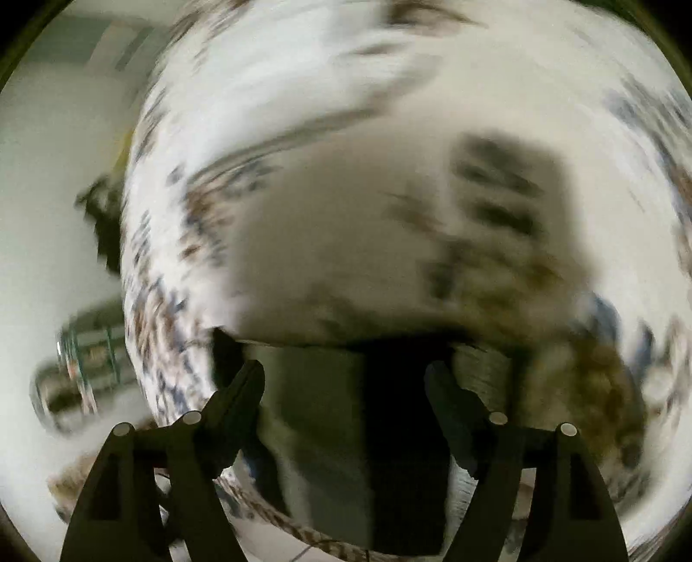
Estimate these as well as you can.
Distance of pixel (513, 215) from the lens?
I'd say 6.1 inches.
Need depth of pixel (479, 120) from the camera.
6.0 inches.
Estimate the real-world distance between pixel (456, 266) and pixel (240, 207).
Estimated: 9.0 inches.
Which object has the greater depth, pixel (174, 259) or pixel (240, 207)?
Pixel (174, 259).
